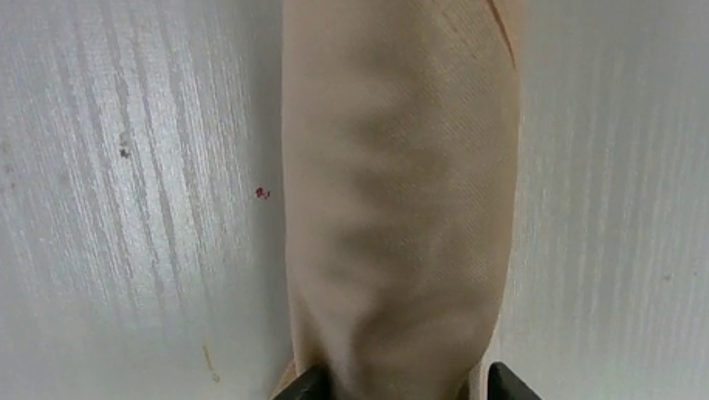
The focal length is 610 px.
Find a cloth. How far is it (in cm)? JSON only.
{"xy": [401, 6], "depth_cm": 10.4}
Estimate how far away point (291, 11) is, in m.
0.11
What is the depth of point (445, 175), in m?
0.12
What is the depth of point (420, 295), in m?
0.12
